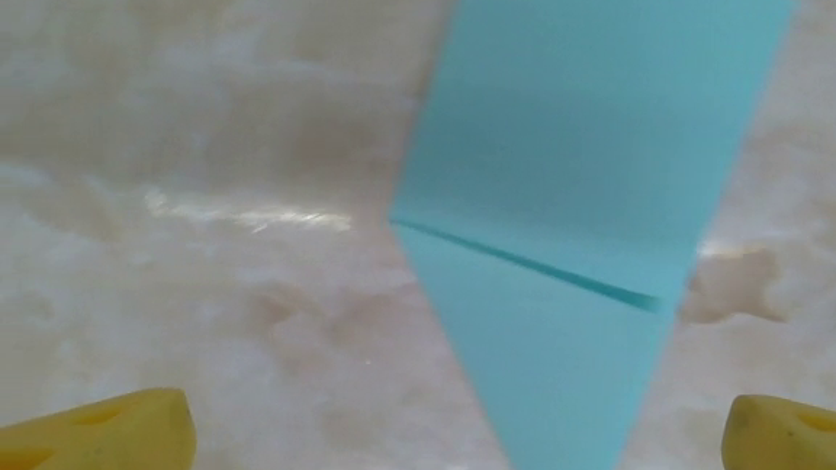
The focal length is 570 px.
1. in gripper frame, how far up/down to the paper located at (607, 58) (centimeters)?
3.6 centimeters up
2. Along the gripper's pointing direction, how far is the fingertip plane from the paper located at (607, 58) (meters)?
0.118 meters
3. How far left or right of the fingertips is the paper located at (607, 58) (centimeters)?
4.7 centimeters to the right
